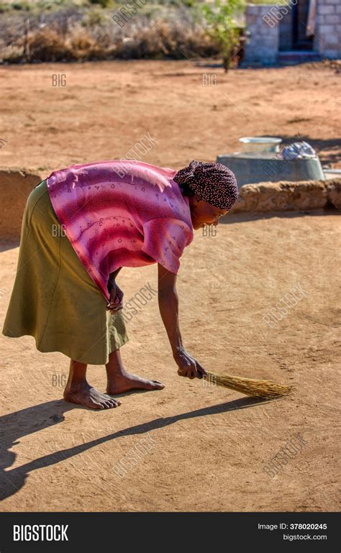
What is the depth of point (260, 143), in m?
15.278
